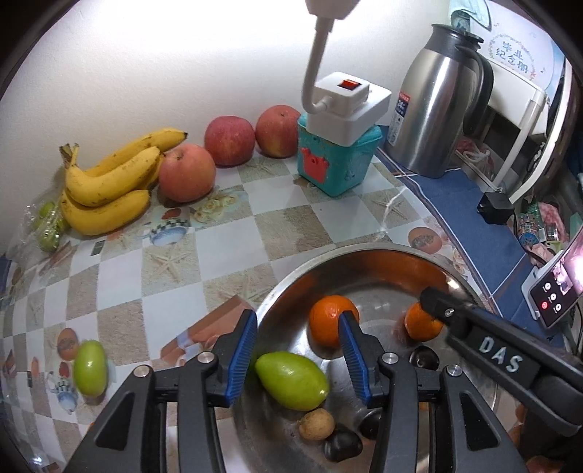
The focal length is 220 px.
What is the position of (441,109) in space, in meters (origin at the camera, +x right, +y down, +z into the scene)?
(0.219, -0.221, 0.227)

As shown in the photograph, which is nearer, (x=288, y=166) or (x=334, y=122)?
(x=334, y=122)

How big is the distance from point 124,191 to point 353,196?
0.955 ft

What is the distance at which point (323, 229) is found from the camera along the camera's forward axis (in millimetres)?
236

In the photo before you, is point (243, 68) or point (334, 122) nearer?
point (334, 122)

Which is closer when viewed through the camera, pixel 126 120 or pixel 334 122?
pixel 334 122

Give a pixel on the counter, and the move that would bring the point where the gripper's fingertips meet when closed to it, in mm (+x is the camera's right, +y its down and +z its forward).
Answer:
(226,247), offset (-69, -44, 86)

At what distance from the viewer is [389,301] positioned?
19.3 cm

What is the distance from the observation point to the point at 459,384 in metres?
0.055

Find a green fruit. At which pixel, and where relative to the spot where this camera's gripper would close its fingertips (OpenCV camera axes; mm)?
(292, 380), offset (-2, 43, -5)

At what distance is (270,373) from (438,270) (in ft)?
0.561

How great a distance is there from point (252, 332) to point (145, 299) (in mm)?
145

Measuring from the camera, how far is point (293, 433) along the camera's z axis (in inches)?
5.15

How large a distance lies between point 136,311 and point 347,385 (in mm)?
203

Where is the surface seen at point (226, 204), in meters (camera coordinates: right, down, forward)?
(-0.080, -0.061, 0.249)

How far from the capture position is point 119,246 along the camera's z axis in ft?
0.684

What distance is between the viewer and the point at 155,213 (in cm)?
24.3

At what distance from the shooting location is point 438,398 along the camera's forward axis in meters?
0.057

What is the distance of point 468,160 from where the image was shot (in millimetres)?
371
